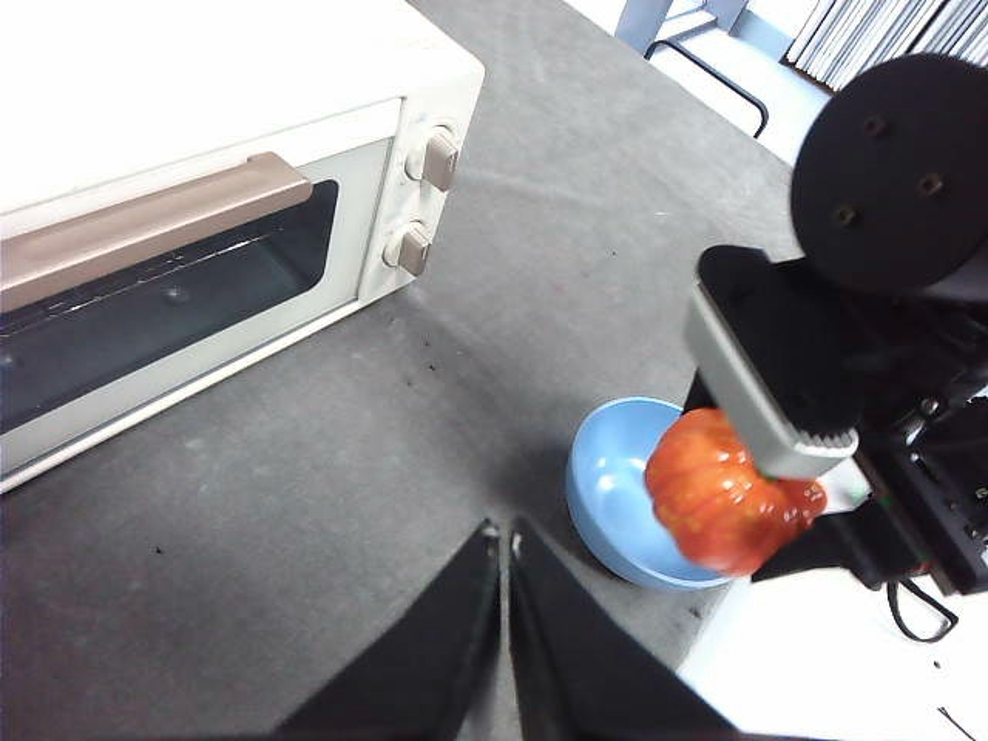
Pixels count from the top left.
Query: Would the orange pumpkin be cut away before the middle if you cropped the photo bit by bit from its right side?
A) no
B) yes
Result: B
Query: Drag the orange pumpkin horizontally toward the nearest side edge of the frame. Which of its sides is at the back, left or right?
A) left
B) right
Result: A
